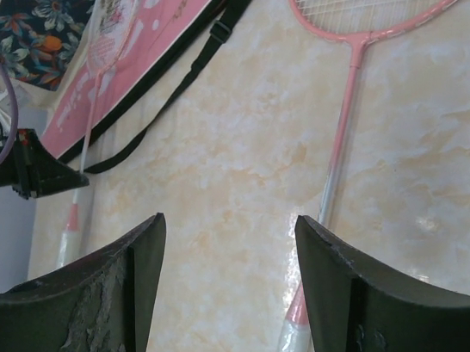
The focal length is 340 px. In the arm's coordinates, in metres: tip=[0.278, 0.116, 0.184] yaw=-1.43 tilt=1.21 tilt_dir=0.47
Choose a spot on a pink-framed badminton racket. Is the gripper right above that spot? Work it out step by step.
Pink-framed badminton racket: at (358, 6)
Spot straight below the gripper: (367, 235)
Error right in the picture ≈ 0.012 m (measured in the arm's xy plane; from this camera angle, the point appears left of the landing spot)
Error up in the picture ≈ 0.205 m
Picture right, in the arm's axes = (cos(yaw), sin(yaw)) = (cos(-1.43), sin(-1.43)) = (0.140, -0.990)
Picture up, in the arm's axes = (-sin(yaw), cos(yaw)) = (0.990, 0.140)
Move = error right * picture right + error up * picture up = 0.012 * (0.140, -0.990) + 0.205 * (0.990, 0.140) = (0.205, 0.017) m
New position = tip + move = (0.278, 0.116) + (0.205, 0.017) = (0.483, 0.133) m
Distance to move = sqrt(0.205^2 + 0.017^2) = 0.206 m
Lined up (within 0.02 m)? 0.206 >= 0.02, so no
